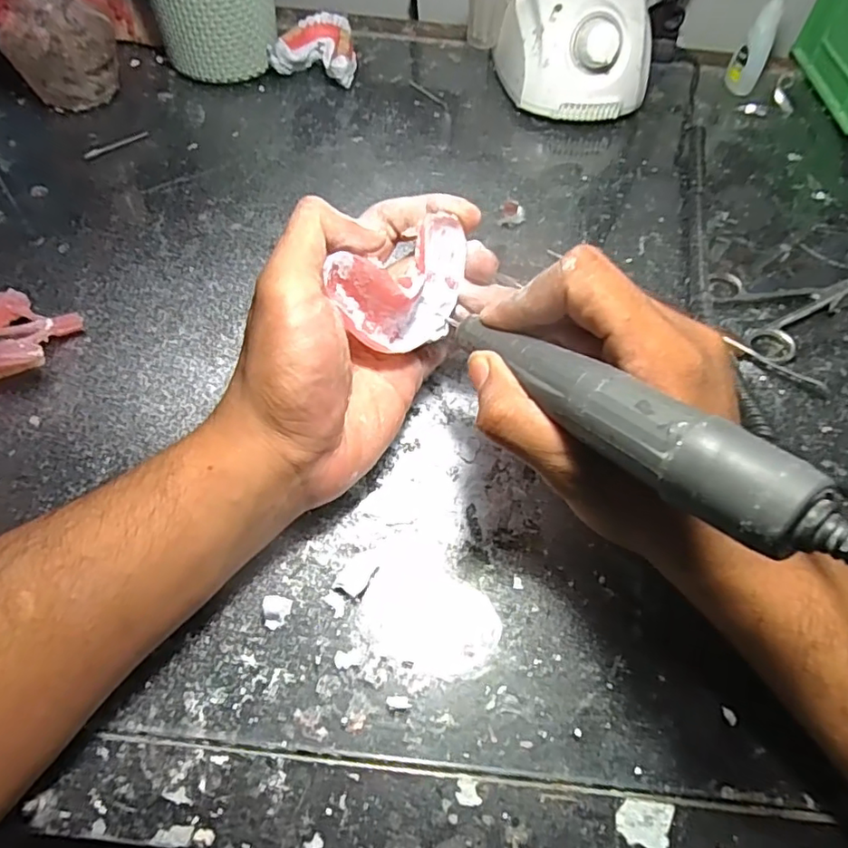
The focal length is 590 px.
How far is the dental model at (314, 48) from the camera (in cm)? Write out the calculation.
Edge pixels: (268, 54), (356, 54)
Physical size ~ 7.0 cm
Size in pixels = 356 - 268 = 88 px
Distance = focal length * physical size / size in pixels = 590 * 7.0 / 88 = 46.9 cm
